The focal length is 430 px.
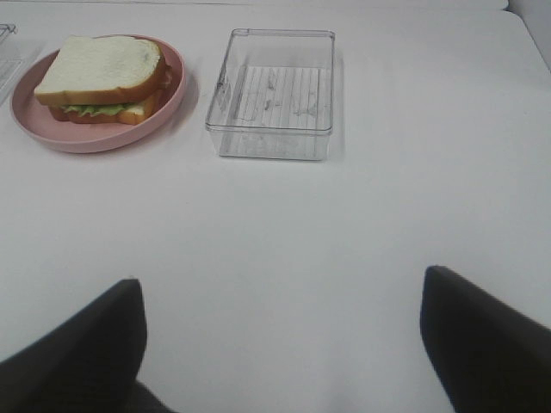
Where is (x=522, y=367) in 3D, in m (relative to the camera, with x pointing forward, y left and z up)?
(0.076, -0.043, -0.031)

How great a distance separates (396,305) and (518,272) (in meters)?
0.113

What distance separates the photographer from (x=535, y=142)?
18.44 inches

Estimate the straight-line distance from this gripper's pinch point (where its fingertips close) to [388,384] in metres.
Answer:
0.244

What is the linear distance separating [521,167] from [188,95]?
0.387m

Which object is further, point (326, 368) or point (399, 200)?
point (399, 200)

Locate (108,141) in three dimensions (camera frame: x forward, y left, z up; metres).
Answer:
(0.462, 0.179, 0.053)

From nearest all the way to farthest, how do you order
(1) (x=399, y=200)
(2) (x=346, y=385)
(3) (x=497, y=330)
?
(3) (x=497, y=330), (2) (x=346, y=385), (1) (x=399, y=200)

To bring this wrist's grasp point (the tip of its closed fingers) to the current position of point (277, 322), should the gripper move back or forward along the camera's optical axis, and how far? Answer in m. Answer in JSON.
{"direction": "forward", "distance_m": 0.233}

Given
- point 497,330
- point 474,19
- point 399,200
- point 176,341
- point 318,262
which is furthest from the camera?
point 474,19

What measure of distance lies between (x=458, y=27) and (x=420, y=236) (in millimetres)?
366

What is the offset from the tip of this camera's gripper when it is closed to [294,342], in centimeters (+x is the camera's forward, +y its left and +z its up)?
(22.2, -1.4, -8.9)

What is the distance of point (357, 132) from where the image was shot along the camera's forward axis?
49.0cm

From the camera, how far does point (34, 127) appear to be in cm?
49.5

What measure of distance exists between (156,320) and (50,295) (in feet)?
0.326

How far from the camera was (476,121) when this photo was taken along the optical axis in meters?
0.492

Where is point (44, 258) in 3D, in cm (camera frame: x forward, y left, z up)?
(40.0, 21.3, -6.2)

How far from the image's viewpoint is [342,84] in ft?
1.789

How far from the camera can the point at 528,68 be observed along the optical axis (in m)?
0.548

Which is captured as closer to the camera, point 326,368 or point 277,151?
point 326,368

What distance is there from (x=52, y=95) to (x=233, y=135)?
210 mm

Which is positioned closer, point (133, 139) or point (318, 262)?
point (318, 262)

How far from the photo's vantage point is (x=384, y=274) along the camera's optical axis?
37.7 cm

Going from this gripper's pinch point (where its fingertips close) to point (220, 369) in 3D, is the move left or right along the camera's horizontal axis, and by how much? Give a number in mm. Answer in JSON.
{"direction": "left", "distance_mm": 42}

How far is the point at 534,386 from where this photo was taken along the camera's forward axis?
0.237ft

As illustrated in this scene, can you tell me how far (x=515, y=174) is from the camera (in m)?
0.442

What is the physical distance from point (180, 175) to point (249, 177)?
7.4 centimetres
